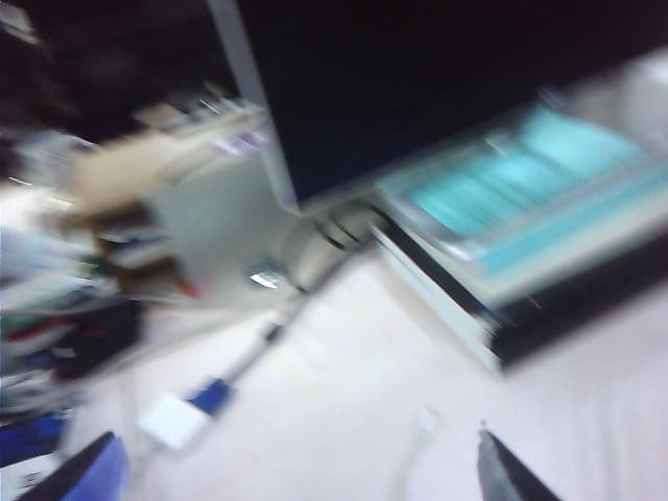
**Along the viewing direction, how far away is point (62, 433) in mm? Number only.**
446

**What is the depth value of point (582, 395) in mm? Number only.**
398

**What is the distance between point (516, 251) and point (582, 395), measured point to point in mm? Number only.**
131

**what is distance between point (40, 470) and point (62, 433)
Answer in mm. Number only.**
40

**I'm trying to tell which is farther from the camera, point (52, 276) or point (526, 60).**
point (52, 276)

